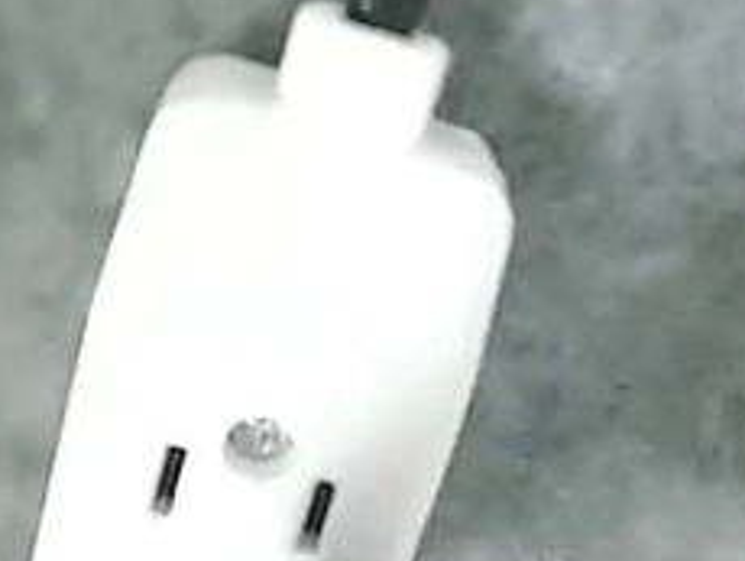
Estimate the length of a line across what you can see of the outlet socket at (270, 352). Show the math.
Physical size ≈ 3.0 cm
Opposite edges: (93, 306), (469, 404)
Apparent size = √((469 - 93)² + (404 - 306)²) = 389 px
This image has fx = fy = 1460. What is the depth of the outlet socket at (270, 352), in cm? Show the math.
Depth = focal length · physical size / apparent size = 1460 · 3.0 / 389 = 11.3 cm
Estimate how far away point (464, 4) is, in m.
0.117
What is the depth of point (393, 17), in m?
0.105
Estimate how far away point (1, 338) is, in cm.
13.0
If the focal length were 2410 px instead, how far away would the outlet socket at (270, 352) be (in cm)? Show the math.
Depth = focal length · physical size / apparent size = 2410 · 3.0 / 389 = 18.6 cm
